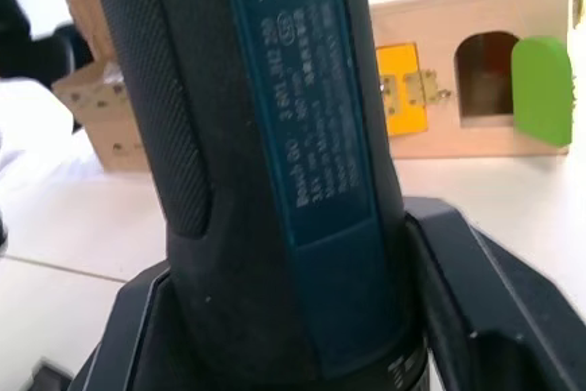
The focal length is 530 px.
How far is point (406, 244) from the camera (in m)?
0.079
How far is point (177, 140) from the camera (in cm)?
6.7
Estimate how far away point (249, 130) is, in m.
0.063
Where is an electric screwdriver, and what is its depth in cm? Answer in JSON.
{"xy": [235, 6], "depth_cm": 5.9}
